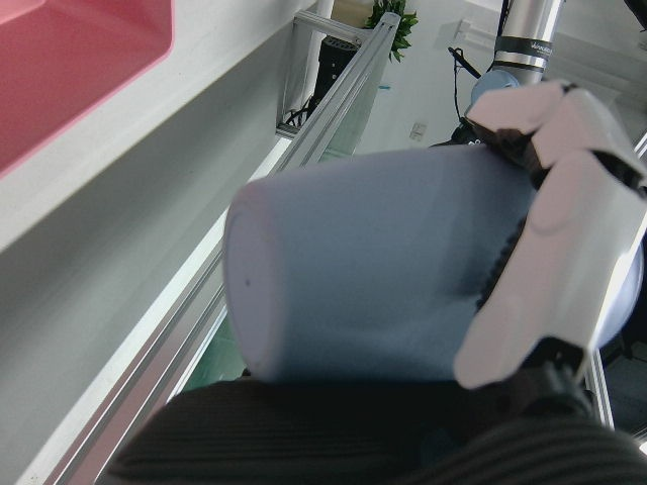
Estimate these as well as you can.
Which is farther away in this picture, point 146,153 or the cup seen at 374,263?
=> point 146,153
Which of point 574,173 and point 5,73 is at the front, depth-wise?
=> point 574,173
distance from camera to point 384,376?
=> 0.097 m
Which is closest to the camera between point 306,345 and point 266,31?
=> point 306,345
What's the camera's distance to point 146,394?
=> 0.315 m
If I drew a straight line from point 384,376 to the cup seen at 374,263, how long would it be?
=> 0.024 m
